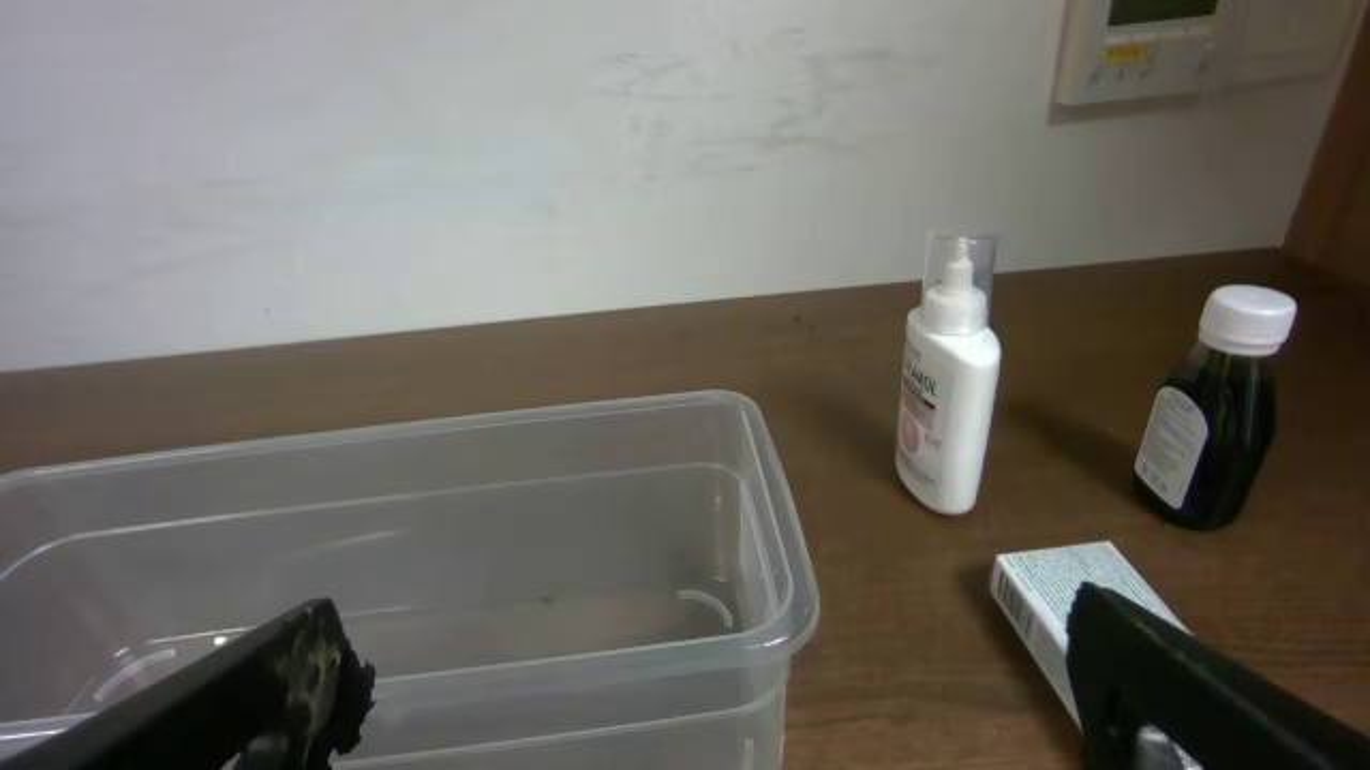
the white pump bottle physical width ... 4 cm
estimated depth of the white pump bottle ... 32 cm
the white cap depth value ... 29 cm
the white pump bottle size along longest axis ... 14 cm
